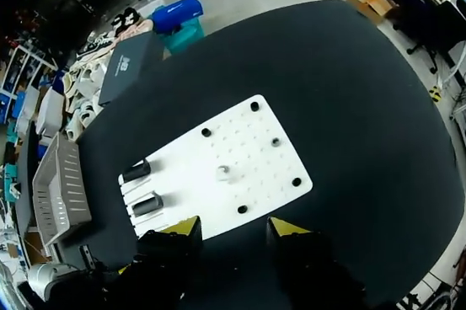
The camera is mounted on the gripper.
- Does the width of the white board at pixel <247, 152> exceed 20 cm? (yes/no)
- no
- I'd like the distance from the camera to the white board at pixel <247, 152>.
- The white board at pixel <247, 152> sits about 246 mm away.
